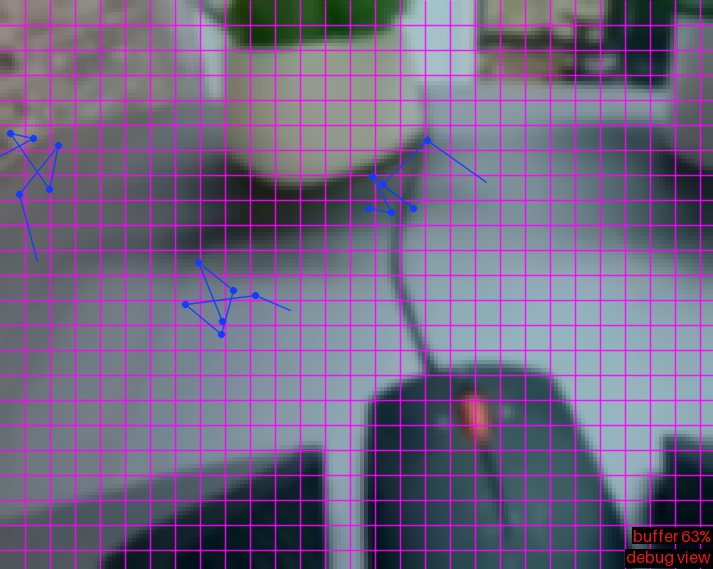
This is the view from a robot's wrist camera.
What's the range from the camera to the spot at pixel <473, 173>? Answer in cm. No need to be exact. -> 25
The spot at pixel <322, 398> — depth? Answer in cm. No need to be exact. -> 14
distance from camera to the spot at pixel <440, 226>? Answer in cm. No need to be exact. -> 21
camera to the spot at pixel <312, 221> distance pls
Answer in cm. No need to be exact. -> 23
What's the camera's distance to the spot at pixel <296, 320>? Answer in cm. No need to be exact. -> 17
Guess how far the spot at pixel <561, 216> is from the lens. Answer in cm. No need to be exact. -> 20
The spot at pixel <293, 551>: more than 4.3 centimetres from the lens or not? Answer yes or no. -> yes
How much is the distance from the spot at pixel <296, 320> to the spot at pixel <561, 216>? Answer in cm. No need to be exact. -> 15
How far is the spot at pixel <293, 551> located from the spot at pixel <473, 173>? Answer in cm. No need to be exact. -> 23
